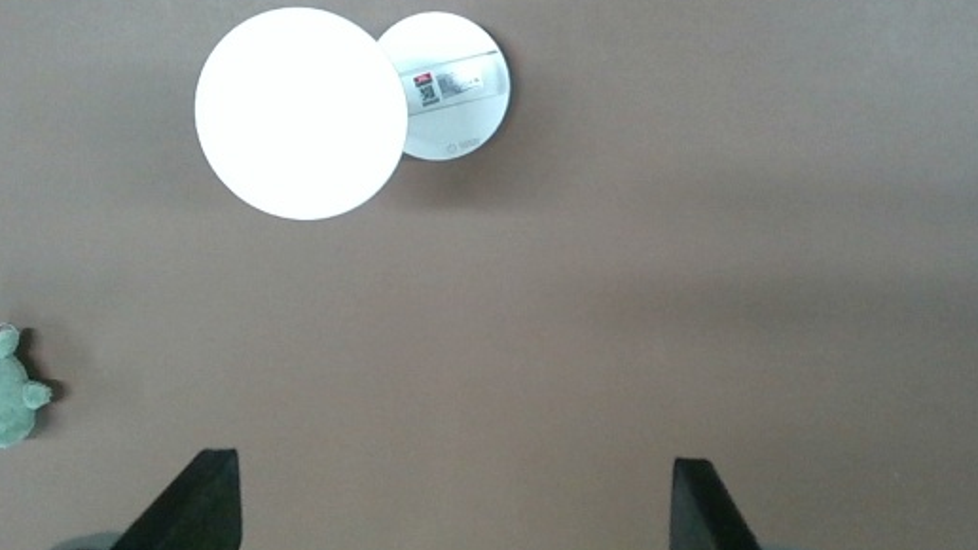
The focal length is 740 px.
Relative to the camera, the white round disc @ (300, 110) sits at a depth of 40.8 cm.
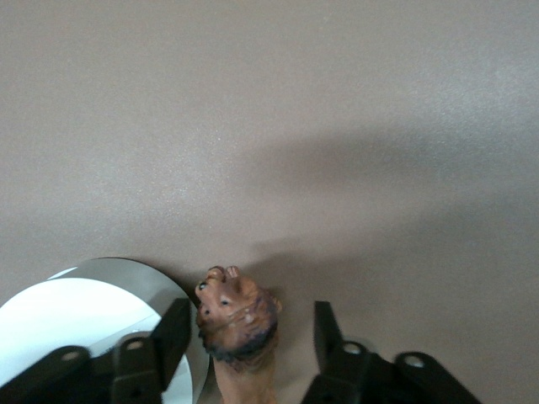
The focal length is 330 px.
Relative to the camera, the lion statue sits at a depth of 13.1 cm.
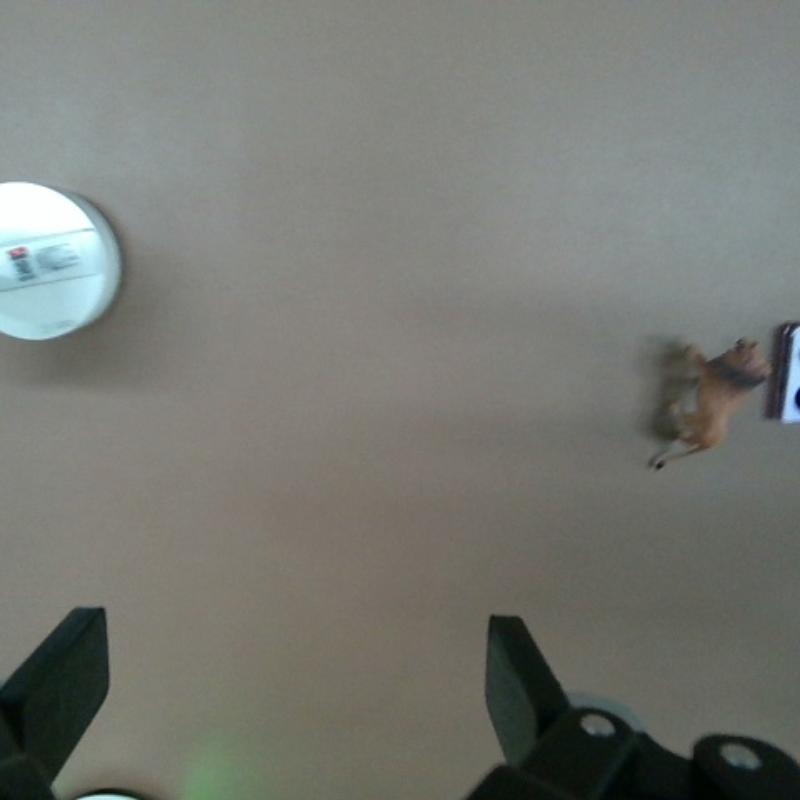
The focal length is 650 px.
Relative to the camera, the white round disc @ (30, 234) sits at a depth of 48.6 cm.
